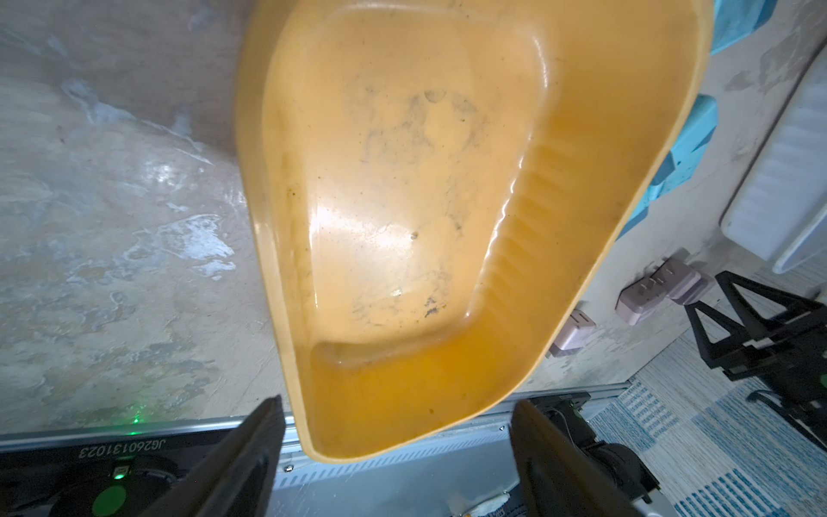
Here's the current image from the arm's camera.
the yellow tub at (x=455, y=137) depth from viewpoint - 15.3 cm.
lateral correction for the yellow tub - Right.
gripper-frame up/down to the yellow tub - 7.0 cm up.
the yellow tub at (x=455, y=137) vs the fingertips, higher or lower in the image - Higher.
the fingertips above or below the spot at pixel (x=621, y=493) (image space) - Above.
